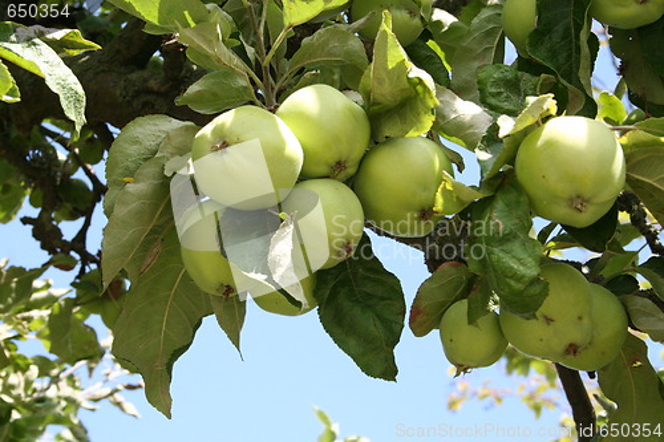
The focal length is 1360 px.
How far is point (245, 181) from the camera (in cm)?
72.5
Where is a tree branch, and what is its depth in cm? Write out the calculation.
Location: (578, 401)
Edge pixels: (559, 364), (590, 440)
Apparent size = √((590 - 559)² + (440 - 364)²) = 82 px
Physical size ≈ 6.4 cm
Depth = focal length × physical size / apparent size = 1360 × 6.4 / 82 = 106.1 cm
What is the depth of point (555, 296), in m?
0.815
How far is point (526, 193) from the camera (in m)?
0.746
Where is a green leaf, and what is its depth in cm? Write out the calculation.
Location: (160, 321)
Edge pixels: (148, 400), (174, 230)
Apparent size = √((174 - 148)² + (400 - 230)²) = 172 px
Physical size ≈ 10.9 cm
Depth = focal length × physical size / apparent size = 1360 × 10.9 / 172 = 86.2 cm
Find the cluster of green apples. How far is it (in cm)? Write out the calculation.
Location: (303, 185)
Edge pixels: (181, 217), (446, 158)
Apparent size = √((446 - 181)² + (217 - 158)²) = 271 px
Physical size ≈ 15.0 cm
Depth = focal length × physical size / apparent size = 1360 × 15.0 / 271 = 75.3 cm
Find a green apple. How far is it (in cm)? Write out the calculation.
Location: (571, 170)
Edge pixels: (553, 118), (591, 223)
Apparent size = √((591 - 553)² + (223 - 118)²) = 112 px
Physical size ≈ 6.0 cm
Depth = focal length × physical size / apparent size = 1360 × 6.0 / 112 = 72.9 cm
